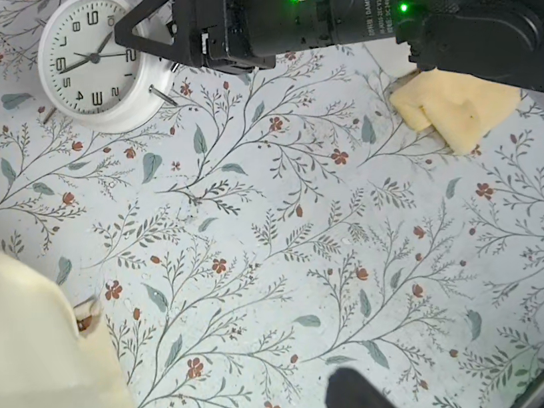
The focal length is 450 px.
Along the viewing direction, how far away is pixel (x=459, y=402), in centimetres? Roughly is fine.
Approx. 49 cm.
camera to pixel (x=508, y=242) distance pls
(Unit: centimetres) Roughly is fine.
Approx. 55 cm.
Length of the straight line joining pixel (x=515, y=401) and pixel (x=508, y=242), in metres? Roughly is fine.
Approx. 0.14 m.
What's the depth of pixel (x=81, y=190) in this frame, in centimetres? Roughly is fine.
Approx. 41 cm.
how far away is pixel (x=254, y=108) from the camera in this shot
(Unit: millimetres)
Approx. 490 mm.
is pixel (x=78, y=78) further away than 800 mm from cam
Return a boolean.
False
